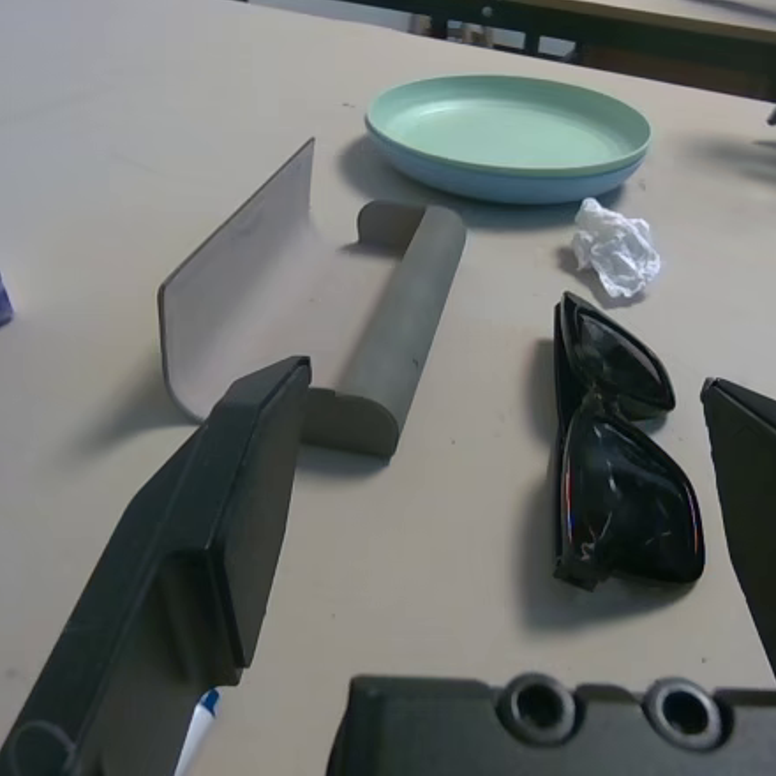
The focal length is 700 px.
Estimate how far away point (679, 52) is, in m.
1.00
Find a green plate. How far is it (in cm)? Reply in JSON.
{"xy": [501, 124], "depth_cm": 52.1}
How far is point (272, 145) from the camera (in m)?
0.48
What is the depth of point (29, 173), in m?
0.41
